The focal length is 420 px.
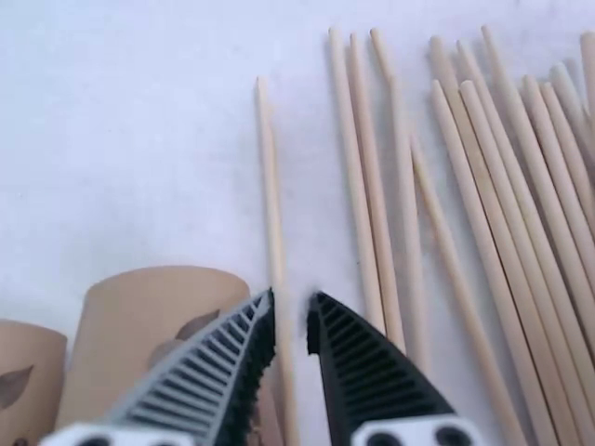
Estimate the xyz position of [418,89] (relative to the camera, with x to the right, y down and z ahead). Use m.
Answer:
(0.052, -0.058, 0.182)

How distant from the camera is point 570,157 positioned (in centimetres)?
15.8

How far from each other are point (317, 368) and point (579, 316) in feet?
0.299

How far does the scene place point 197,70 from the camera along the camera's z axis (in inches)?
8.31

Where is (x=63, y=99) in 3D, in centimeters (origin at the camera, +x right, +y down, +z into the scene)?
(-12.4, -6.6, 22.2)

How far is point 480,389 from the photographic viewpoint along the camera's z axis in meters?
0.139

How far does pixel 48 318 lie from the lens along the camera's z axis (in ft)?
0.591

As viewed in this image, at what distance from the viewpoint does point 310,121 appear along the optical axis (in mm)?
188

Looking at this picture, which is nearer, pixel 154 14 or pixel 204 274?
pixel 204 274

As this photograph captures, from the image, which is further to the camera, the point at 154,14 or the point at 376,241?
the point at 154,14

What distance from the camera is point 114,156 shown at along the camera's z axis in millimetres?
203

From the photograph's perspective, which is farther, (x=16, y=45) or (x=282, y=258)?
(x=16, y=45)

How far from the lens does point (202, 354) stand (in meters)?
0.100

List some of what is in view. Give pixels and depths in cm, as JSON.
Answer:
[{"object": "single chopstick", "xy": [271, 186], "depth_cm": 18.0}]

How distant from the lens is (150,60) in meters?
0.220

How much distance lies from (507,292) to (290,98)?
0.399 ft

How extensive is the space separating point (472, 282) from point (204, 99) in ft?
0.476

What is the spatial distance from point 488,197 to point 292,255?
7.8cm
